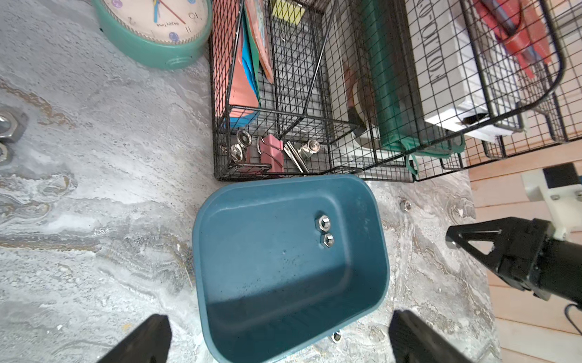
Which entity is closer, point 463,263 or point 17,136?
point 17,136

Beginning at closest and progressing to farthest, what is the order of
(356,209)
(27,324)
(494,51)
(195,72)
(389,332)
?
(389,332)
(27,324)
(494,51)
(195,72)
(356,209)

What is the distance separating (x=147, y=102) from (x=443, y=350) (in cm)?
31.2

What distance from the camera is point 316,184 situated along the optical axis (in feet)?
1.021

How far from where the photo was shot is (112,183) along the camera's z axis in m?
0.230

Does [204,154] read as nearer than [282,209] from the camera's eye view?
Yes

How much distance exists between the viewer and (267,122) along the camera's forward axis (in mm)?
329

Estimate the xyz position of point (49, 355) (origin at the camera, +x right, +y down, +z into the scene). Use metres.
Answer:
(-0.204, 0.138, 0.184)

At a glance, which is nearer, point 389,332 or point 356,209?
point 389,332

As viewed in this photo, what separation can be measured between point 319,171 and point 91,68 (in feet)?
0.979

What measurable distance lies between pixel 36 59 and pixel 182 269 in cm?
24.1

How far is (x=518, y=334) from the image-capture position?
1.804ft

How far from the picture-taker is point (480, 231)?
12.62 inches

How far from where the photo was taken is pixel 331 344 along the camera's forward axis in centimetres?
32.1

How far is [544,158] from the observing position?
54.0cm

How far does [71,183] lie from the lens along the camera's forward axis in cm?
21.4

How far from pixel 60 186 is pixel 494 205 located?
0.819 meters

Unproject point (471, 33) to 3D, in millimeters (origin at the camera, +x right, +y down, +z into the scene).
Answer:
(157, -121, 216)

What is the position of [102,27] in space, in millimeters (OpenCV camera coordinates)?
(-201, -155, 245)

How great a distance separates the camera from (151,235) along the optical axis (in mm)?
238

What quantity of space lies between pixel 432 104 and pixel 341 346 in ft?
1.016

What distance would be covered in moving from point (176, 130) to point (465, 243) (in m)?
0.399

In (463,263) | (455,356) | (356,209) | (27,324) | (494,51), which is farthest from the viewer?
(463,263)
